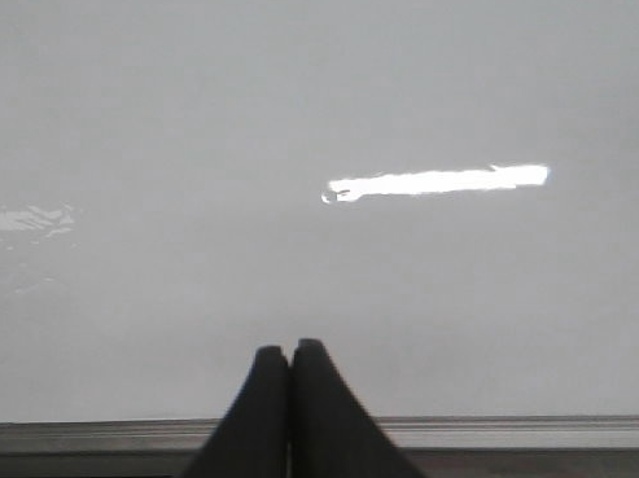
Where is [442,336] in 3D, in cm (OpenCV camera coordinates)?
(7.0, 5.5, 36.6)

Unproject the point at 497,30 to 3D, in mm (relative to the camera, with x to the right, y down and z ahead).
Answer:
(99, -116, 356)

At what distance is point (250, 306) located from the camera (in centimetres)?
37.8

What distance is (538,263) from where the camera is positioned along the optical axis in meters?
0.358

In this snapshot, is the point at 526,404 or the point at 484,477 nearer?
the point at 526,404

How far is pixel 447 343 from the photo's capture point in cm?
36.6

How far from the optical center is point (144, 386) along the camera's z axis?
389 millimetres

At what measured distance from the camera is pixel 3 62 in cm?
39.0

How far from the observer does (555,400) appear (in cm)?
36.1

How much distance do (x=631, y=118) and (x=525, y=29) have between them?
7.5 centimetres

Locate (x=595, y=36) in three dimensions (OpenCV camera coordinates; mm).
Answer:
(150, -110, 351)

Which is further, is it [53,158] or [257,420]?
[53,158]

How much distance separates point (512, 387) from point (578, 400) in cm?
3.5

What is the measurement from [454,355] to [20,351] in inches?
10.49

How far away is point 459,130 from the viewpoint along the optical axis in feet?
1.181

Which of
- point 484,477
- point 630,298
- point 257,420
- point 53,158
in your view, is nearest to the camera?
point 257,420

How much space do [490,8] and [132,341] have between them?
28.5cm

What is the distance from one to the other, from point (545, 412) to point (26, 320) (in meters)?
0.313

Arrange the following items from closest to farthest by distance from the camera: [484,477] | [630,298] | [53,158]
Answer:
[630,298], [53,158], [484,477]

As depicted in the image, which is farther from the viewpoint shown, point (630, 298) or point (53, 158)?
point (53, 158)

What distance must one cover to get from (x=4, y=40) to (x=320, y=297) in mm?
254

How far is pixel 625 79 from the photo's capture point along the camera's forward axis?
350mm

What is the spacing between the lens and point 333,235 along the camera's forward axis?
0.370 m
